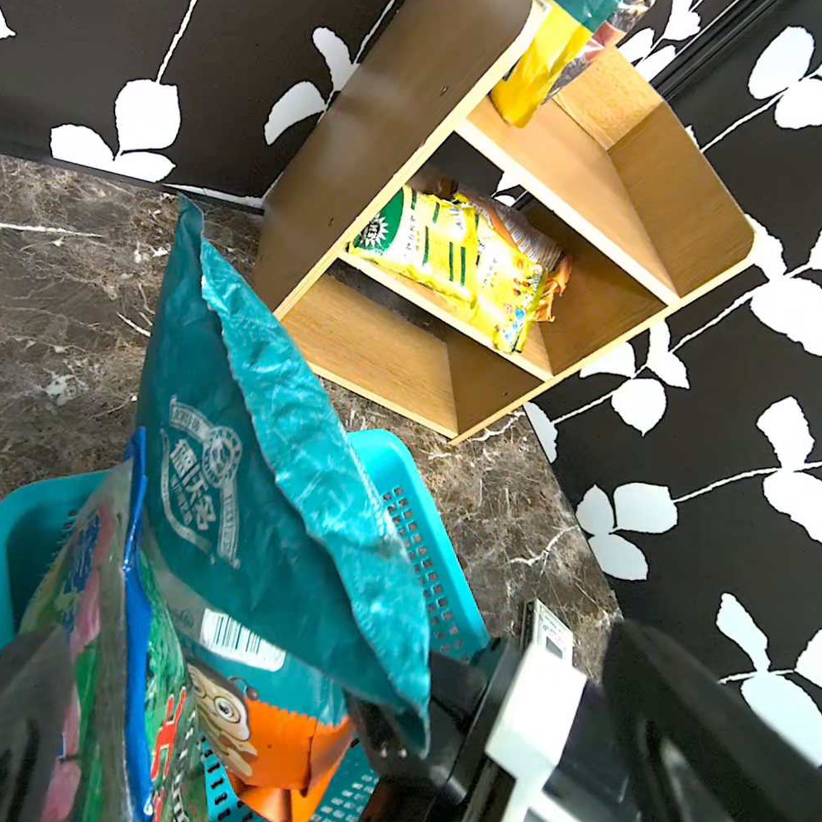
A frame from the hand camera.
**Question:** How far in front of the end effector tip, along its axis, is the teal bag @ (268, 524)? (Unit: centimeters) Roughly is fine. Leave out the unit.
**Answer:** 8

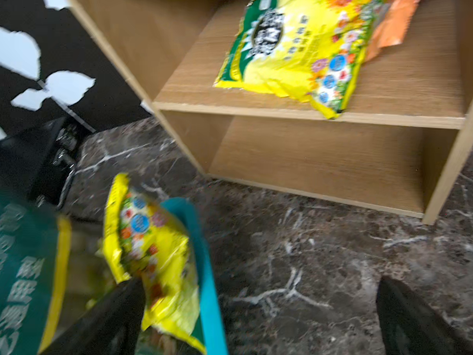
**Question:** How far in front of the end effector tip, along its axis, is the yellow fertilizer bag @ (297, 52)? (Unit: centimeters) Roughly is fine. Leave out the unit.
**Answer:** 18

